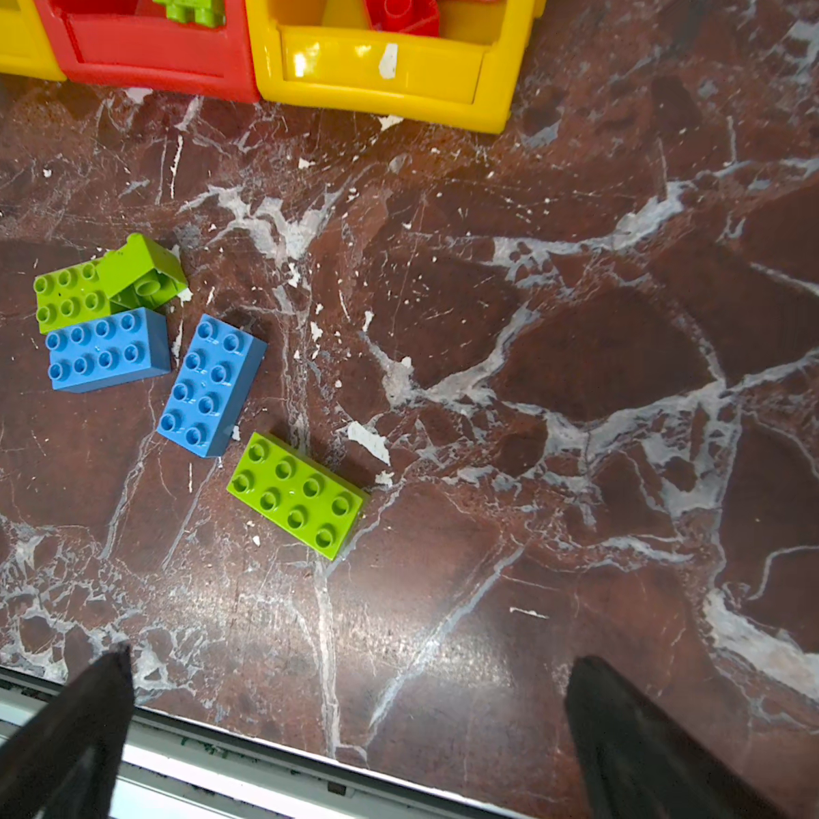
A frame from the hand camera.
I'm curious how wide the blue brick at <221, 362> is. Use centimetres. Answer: 3.7 centimetres
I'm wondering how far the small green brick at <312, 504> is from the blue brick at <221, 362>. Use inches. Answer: 3.2 inches
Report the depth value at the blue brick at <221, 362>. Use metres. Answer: 0.236 metres
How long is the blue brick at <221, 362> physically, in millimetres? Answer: 62 millimetres
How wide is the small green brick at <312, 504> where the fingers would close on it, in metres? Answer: 0.034 metres
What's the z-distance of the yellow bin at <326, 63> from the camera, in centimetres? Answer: 20.9 centimetres
